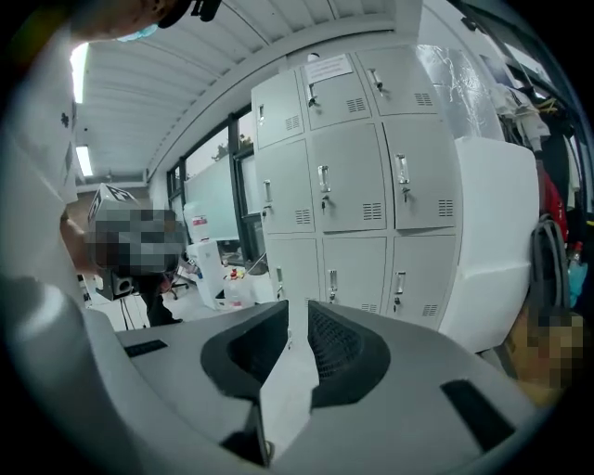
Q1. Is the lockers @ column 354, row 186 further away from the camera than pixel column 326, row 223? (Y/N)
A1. N.

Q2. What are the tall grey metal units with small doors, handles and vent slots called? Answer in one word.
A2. Lockers

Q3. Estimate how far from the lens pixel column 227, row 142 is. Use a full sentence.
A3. The camera is separated from pixel column 227, row 142 by 60 inches.

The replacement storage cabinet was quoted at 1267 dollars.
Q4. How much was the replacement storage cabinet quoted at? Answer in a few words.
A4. 1267 dollars

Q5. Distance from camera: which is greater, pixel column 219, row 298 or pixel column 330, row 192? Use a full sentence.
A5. Between pixel column 330, row 192 and pixel column 219, row 298, the one that lies farther from the camera is pixel column 219, row 298.

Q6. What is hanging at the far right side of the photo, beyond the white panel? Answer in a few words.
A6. Clothes and a dark bag

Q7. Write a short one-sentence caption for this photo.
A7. A fisheye view past a gripper's jaws shows a room with grey metal storage units and clothes hanging to the right.

